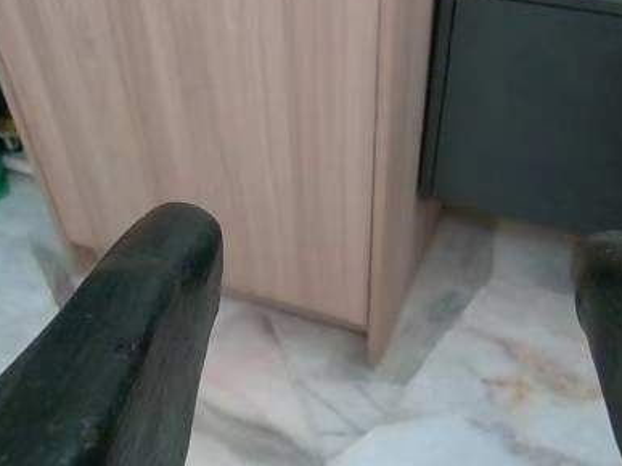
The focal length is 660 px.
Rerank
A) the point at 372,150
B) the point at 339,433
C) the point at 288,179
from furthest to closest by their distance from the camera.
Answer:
the point at 339,433 → the point at 288,179 → the point at 372,150

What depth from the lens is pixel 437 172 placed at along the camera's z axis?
94.8cm

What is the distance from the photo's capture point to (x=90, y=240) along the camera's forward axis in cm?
111.8

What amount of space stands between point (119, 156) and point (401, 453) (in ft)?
1.913

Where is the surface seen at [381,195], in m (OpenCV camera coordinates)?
(0.088, -0.047, 0.803)

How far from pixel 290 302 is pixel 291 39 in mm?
442

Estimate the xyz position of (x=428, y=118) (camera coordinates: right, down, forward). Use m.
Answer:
(0.164, -0.161, 0.897)

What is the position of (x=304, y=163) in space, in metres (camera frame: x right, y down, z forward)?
(-0.008, -0.088, 0.819)

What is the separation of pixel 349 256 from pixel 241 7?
35.8cm

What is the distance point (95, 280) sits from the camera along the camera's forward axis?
0.075 meters

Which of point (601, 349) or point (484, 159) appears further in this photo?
point (484, 159)

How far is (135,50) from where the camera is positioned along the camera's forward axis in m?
0.813

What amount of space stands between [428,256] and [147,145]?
0.574m

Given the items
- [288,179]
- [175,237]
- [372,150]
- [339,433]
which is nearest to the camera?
[175,237]

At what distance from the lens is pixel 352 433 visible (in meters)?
0.947

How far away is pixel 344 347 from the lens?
3.489ft

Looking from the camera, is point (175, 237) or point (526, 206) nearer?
point (175, 237)

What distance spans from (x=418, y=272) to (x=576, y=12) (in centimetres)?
57.8

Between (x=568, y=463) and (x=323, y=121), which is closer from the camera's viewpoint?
(x=323, y=121)

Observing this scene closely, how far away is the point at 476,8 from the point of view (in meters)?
0.777

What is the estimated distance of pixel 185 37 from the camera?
2.525 ft

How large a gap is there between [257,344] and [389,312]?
223mm

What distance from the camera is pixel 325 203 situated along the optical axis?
0.849 m
